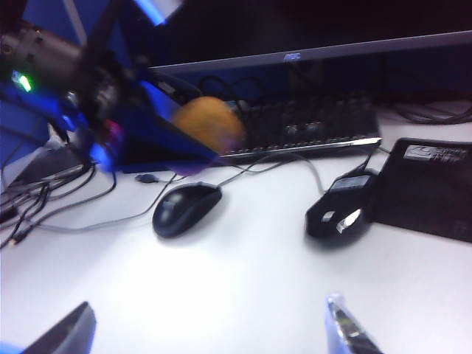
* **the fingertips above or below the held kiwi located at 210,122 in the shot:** below
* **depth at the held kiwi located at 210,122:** 27.7 cm
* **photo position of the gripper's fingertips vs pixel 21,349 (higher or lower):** higher
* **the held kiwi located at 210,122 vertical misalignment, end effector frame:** 2.5 cm down
